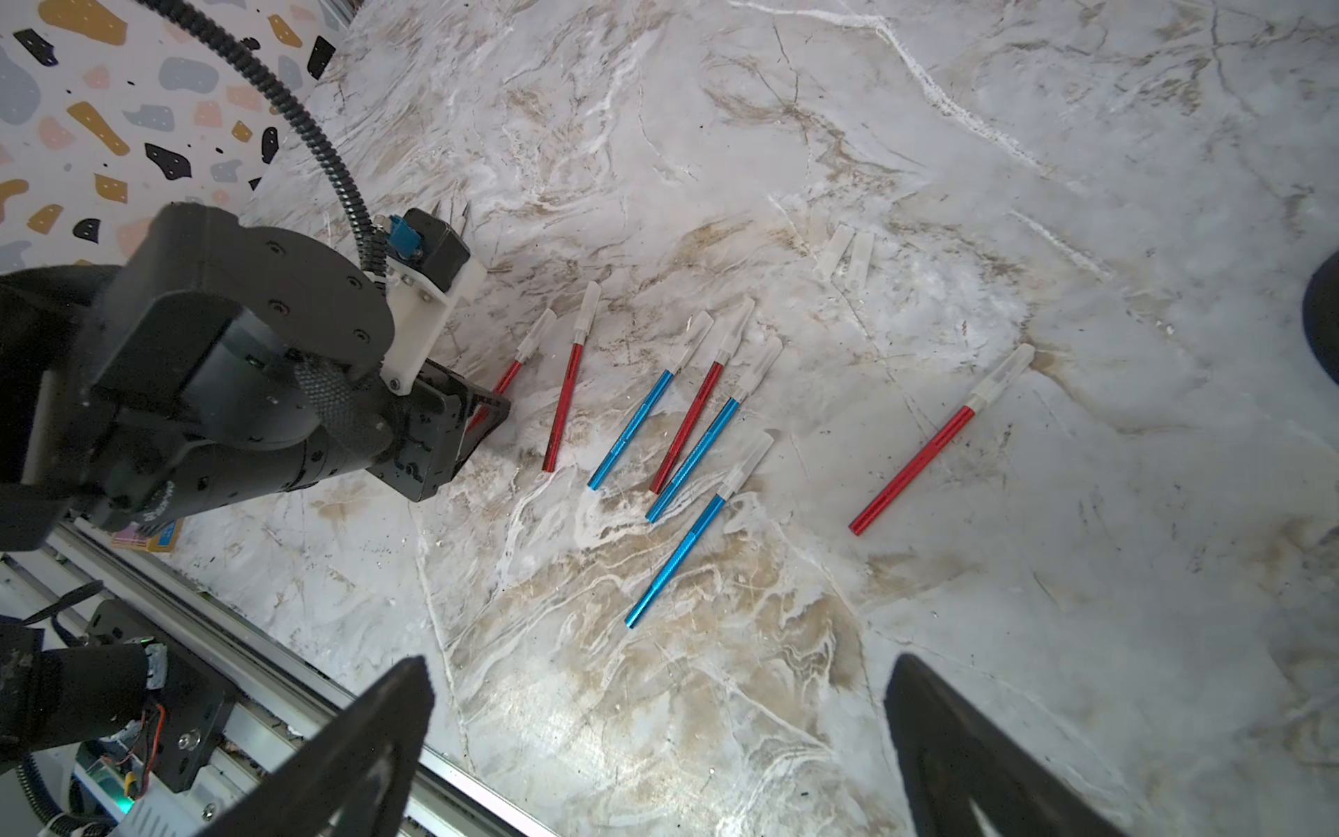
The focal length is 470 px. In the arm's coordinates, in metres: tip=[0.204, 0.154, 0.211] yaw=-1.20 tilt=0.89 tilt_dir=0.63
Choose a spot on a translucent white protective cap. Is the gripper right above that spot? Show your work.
Translucent white protective cap: pixel (1001, 376)
Where the gripper would land: (765, 644)
Gap right in the image: about 0.144 m
Gap up in the image: about 0.135 m
Image right, in the arm's axes = (cos(yaw), sin(yaw)) = (cos(-1.20), sin(-1.20)) = (0.362, -0.932)
Image up, in the arm's axes = (-sin(yaw), cos(yaw)) = (0.932, 0.362)
Move = gap right * image right + gap up * image up = 0.144 * (0.362, -0.932) + 0.135 * (0.932, 0.362) = (0.178, -0.085) m
Goal = tip + move = (0.204, 0.154) + (0.178, -0.085) = (0.382, 0.069) m
Distance to move = sqrt(0.178^2 + (-0.085)^2) = 0.197 m
Lined up (within 0.02 m)? 0.197 >= 0.02, so no
